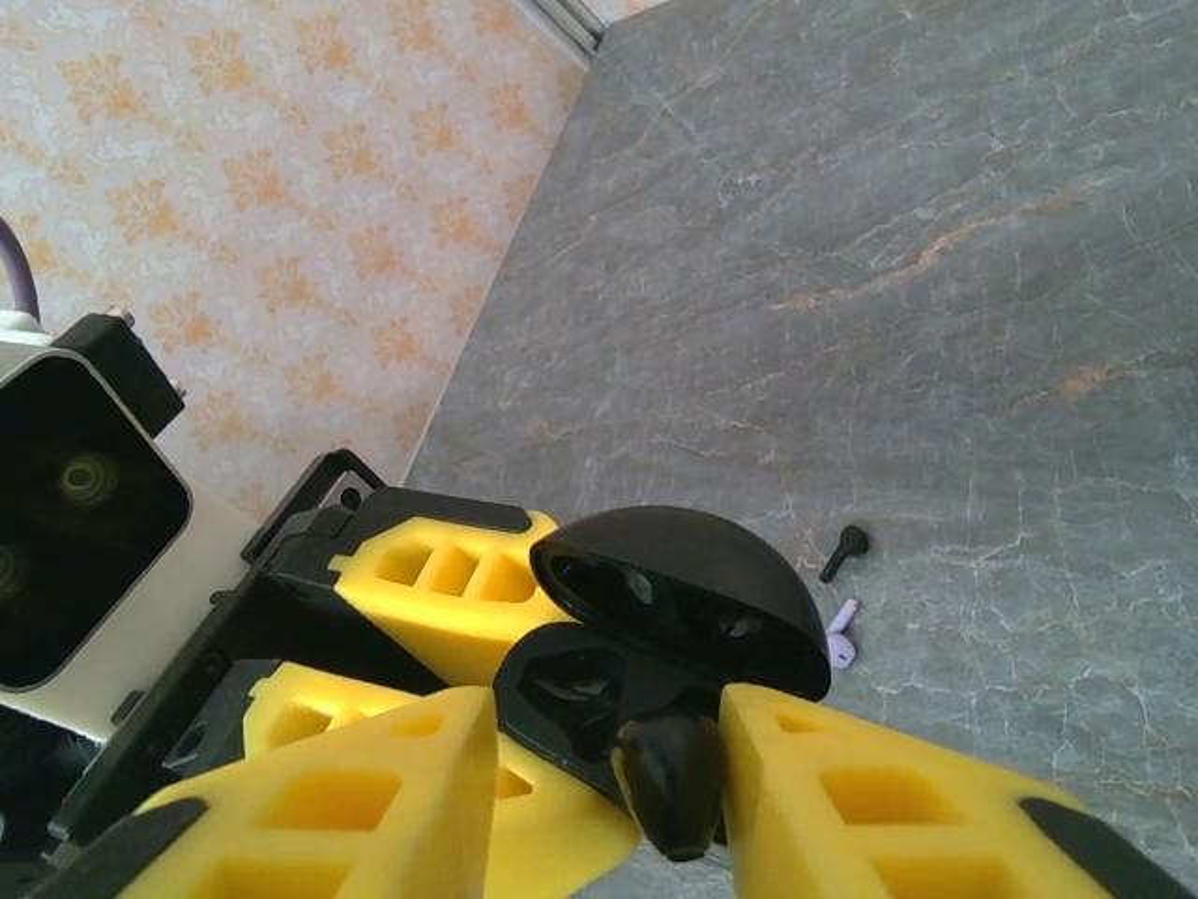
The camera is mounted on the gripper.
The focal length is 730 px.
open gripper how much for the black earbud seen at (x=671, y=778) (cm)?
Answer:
About 1.2 cm, judging by the image.
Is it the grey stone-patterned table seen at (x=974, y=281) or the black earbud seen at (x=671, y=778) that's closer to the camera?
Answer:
The black earbud is nearer the lens.
